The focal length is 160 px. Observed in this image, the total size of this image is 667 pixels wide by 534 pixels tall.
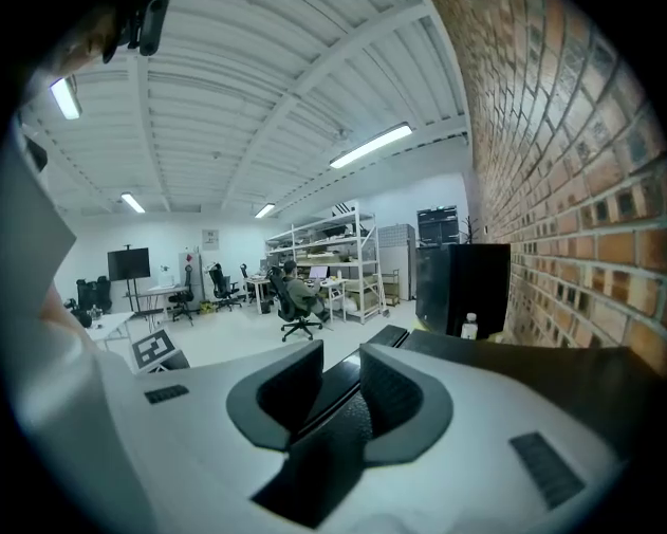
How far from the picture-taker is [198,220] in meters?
3.505

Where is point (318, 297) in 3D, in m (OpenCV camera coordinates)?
(-0.227, 0.470, 2.408)

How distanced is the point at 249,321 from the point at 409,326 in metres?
2.933

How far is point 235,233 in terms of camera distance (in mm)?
4137

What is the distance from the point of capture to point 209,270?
3.265m

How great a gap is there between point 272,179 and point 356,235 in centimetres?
230.0

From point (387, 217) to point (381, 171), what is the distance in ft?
4.798

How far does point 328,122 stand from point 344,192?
1.739 m

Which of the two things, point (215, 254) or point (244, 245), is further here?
point (244, 245)

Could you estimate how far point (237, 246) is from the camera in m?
4.176

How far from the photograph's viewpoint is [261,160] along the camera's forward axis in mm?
2370

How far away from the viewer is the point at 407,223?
12.197 feet

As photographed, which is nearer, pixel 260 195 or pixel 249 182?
pixel 249 182

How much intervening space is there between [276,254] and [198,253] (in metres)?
2.154

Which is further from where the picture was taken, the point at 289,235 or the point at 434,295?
the point at 289,235

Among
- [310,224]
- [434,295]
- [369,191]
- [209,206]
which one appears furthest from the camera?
[209,206]

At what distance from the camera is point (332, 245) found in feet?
10.627

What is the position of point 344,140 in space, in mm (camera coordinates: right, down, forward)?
(122, -1523, 1604)

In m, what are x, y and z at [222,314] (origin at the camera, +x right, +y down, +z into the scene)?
(-2.586, 1.117, 3.221)

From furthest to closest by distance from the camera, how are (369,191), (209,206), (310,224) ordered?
1. (209,206)
2. (310,224)
3. (369,191)

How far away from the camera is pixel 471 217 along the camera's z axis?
2325 mm

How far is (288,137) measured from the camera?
1.907 m

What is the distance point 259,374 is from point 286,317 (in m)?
2.360
